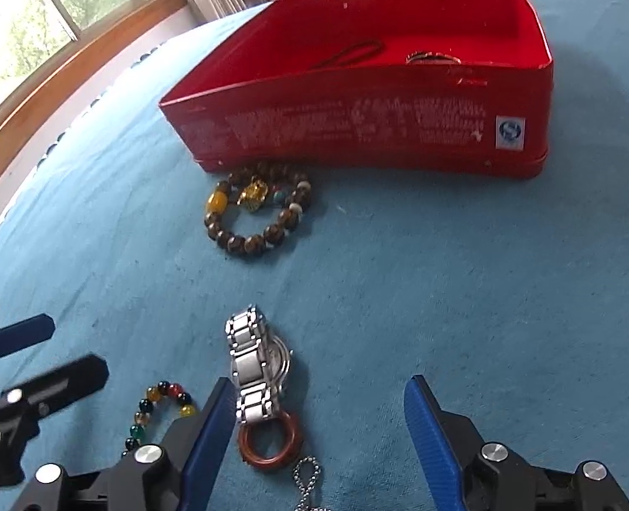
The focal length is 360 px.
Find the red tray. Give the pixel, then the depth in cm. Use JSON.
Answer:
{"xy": [379, 125], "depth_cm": 18.3}

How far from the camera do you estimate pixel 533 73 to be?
124 millimetres

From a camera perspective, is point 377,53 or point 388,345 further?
point 377,53

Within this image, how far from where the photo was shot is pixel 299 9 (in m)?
0.336

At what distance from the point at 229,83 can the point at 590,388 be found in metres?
0.336

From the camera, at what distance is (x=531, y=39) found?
7.11 inches

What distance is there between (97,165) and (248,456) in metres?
0.415

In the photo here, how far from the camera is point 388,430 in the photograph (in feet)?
0.416

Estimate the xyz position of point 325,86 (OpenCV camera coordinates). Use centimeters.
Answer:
(0.5, -8.8, 17.4)

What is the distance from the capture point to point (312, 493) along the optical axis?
12.1 cm

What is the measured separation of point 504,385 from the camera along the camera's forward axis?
0.121 metres

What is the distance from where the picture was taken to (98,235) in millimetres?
283

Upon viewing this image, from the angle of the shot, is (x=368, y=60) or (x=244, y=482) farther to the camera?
(x=368, y=60)

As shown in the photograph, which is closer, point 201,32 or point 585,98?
point 585,98

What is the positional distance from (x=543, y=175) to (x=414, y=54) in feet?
0.488

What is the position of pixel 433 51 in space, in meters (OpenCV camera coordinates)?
(0.108, -0.193, 0.285)

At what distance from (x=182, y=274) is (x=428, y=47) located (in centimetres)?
29.4

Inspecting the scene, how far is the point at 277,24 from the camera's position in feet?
1.121

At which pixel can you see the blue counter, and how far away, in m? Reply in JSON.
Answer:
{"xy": [526, 301], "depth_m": 0.136}
